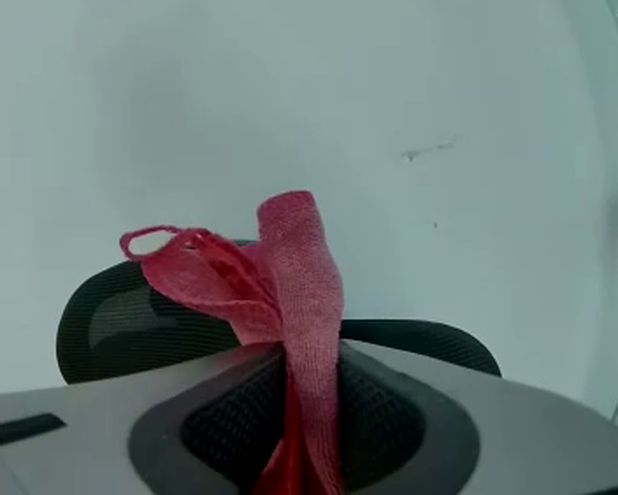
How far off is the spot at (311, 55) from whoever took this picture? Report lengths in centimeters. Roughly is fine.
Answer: 29cm
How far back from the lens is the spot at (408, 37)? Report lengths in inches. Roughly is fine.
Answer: 11in
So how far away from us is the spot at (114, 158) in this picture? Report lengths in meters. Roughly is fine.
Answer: 0.32m
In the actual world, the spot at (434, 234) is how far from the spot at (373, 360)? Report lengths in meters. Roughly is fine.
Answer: 0.30m
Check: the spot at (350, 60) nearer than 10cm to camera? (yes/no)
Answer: no
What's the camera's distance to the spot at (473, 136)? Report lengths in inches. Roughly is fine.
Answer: 12in
